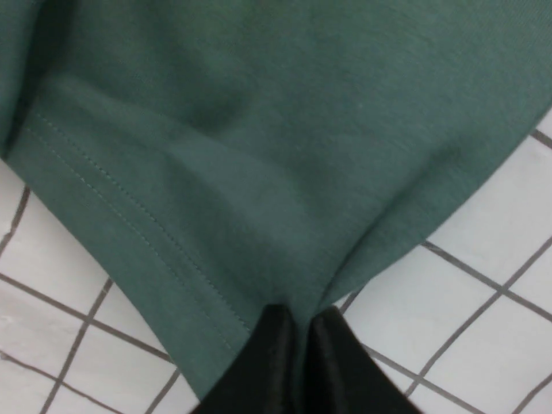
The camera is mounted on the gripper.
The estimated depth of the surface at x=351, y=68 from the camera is 5.8 inches.
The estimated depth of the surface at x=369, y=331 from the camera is 7.7 inches.
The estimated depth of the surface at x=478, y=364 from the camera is 7.7 inches.
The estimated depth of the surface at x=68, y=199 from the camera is 6.9 inches.
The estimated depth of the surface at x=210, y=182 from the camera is 6.2 inches.
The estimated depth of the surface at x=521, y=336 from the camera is 7.4 inches.
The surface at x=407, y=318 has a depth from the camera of 7.5 inches.
